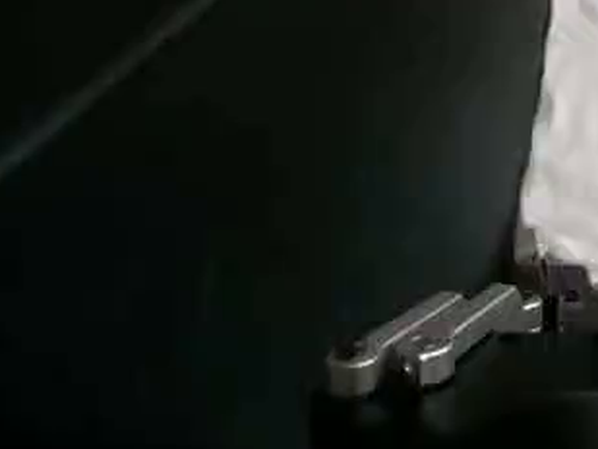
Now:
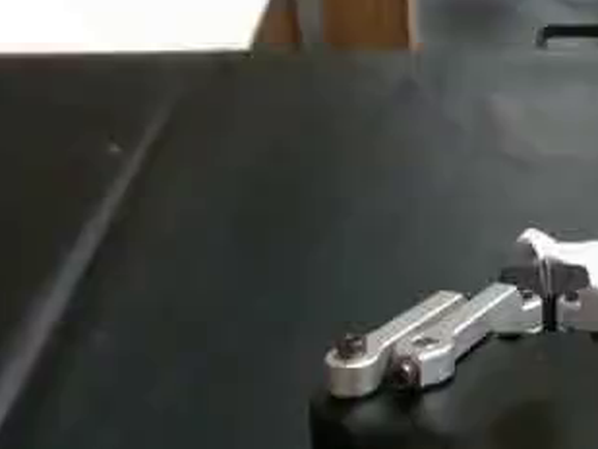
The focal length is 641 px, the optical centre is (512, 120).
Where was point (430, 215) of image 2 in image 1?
[474, 2]
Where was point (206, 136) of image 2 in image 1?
out of view
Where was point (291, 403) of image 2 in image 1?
[372, 42]
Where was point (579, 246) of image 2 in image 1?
[565, 37]
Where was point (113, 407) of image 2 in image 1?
[272, 17]
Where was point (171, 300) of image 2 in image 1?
out of view
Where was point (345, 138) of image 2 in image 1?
out of view
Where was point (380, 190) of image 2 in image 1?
out of view
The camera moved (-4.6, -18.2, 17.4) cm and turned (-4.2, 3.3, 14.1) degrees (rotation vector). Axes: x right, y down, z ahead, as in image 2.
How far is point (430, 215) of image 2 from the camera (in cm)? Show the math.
Same point in image 1: (474, 2)
Lens distortion: small
Corrected for the turn = (474, 2) rotated by (4.2, -3.3, -14.1) degrees = (402, -30)
Disparity in y = -30 − 215 = -245 px
Pixels from centre = -30 − 120 = -150 px
Depth = (focal length × move down − pixels from centre × move ahead) / disparity = (641 × (-18.2) − (-150) × 17.4) / (-245) = (-11666.2 − (-2610)) / (-245) = -9056.2 / (-245) = 37.0 cm
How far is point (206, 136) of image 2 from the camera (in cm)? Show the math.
Same point in image 1: out of view, so can't triangulate
Estimated depth ≈ 41.2 cm
